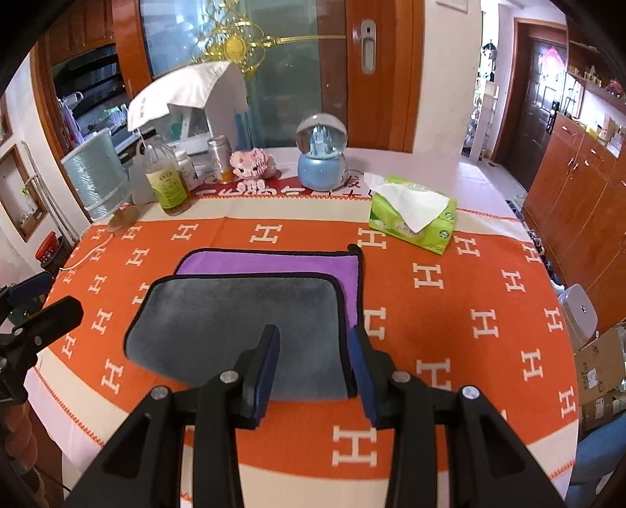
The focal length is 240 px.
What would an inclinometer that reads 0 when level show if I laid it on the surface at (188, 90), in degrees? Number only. 55
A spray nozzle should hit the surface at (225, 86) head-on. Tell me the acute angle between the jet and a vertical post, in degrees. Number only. 78
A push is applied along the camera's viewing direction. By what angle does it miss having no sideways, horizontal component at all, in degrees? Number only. 42
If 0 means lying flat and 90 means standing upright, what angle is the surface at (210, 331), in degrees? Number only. 3
